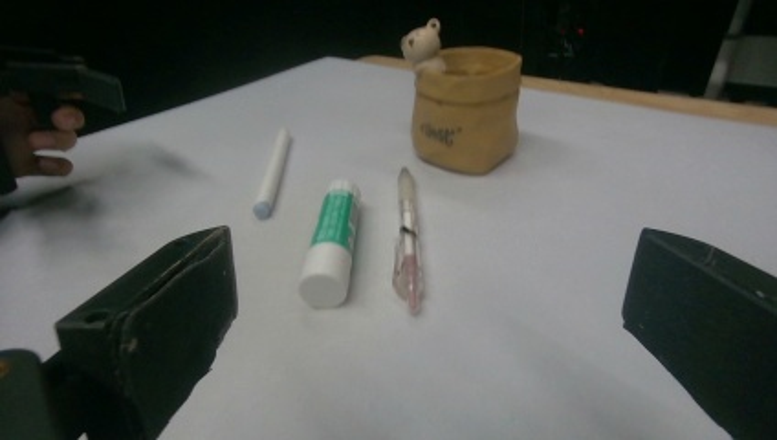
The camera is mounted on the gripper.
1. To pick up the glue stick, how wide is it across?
About 2.3 centimetres
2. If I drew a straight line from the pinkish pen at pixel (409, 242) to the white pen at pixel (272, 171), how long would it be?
About 14.9 centimetres
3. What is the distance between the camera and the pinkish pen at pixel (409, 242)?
About 24.5 centimetres
